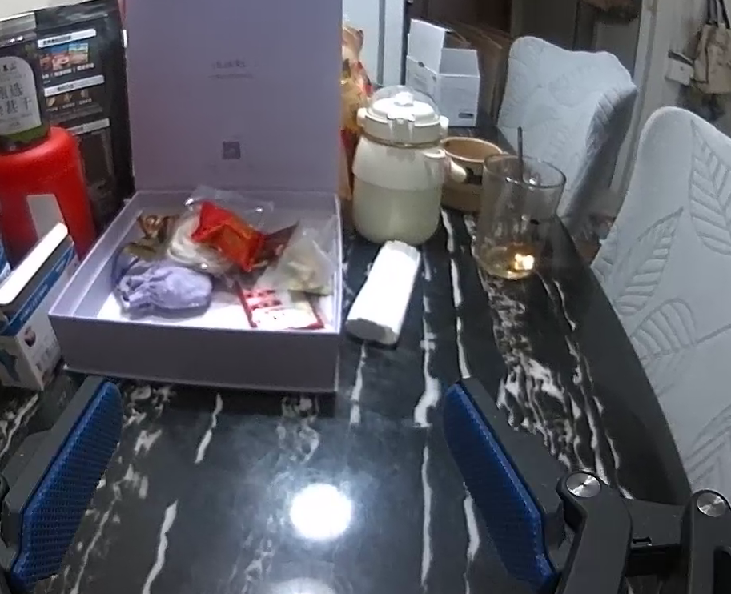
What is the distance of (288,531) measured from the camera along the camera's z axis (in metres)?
0.269

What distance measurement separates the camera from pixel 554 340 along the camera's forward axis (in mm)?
428

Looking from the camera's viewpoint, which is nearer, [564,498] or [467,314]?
[564,498]

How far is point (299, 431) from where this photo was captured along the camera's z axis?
33.1 centimetres

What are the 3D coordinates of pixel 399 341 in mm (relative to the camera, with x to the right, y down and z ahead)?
(29, 37, 415)

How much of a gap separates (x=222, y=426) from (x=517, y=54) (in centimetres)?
89.1

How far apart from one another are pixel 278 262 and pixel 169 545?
0.829 ft

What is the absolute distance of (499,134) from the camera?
0.912 meters

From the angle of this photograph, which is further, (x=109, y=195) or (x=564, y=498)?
(x=109, y=195)

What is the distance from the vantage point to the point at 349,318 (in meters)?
0.407

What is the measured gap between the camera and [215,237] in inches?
16.33

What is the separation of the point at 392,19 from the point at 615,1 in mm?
1449

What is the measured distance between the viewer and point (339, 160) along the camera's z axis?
48.6 cm

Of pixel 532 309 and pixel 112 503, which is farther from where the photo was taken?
pixel 532 309

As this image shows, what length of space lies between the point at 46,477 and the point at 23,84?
1.224 feet

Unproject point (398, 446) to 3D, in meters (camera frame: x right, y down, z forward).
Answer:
(0.025, 0.102, 0.329)

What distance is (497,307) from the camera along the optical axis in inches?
18.13

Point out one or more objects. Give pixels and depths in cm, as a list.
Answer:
- lavender box (205, 349): 33.2 cm
